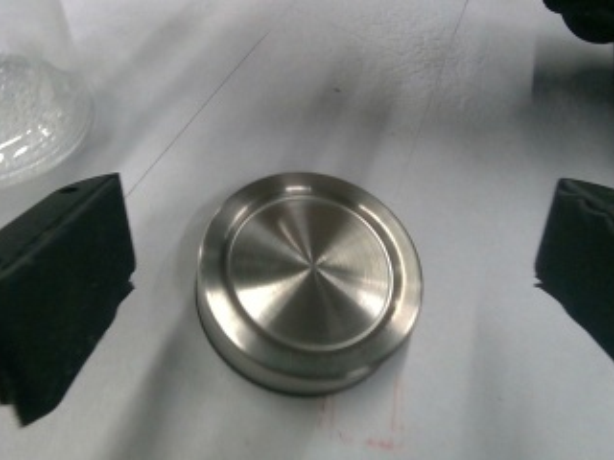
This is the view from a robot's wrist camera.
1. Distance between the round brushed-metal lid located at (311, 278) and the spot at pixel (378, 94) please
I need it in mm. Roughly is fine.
Approx. 122 millimeters
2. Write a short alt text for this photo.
Round brushed-metal disc on a whitish surface between dark gripper fingers.
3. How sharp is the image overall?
Slightly soft and grainy
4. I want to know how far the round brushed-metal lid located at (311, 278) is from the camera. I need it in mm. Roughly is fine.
Approx. 131 millimeters
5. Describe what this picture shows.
A round, shiny metal object sits on a pale, marked surface between two dark gripper fingers, with part of a clear, textured object at the upper left.
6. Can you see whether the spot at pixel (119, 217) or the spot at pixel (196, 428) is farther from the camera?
The spot at pixel (196, 428)
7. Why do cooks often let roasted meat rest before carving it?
Resting helps the meat hold on to more of its juices when it is cut.
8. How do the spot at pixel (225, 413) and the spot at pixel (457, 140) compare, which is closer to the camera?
The spot at pixel (225, 413)
